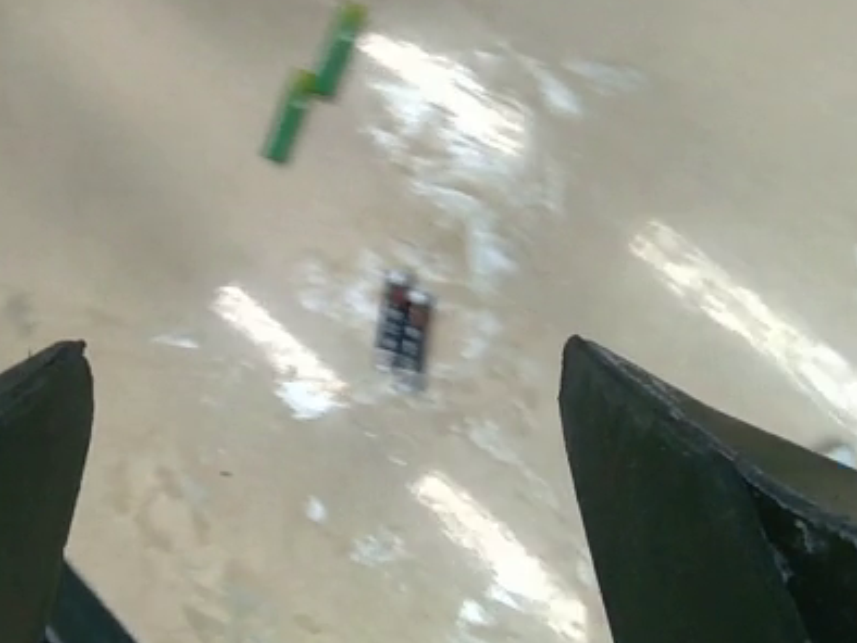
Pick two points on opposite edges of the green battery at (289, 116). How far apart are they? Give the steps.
Physical size ≈ 4.3 cm
Edge pixels: (272, 161), (307, 72)
Apparent size = √((307 - 272)² + (161 - 72)²) = 96 px
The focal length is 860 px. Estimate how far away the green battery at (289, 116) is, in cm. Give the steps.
Distance from the camera = focal length × physical size / apparent size = 860 × 4.3 / 96 = 38.5 cm
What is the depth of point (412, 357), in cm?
35.4
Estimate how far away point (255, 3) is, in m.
0.405
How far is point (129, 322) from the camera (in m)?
0.411
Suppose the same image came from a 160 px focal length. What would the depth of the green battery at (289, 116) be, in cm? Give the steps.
Distance from the camera = focal length × physical size / apparent size = 160 × 4.3 / 96 = 7.2 cm
